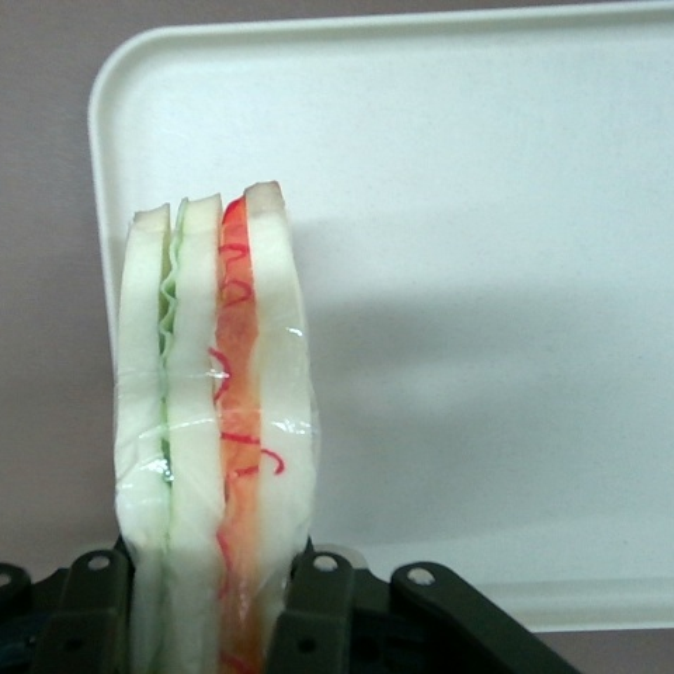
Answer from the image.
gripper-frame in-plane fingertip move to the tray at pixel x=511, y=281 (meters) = right by 0.119 / up by 0.067
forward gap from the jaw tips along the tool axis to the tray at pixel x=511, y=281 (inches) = 3.1
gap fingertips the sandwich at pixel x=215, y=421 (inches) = 2.1
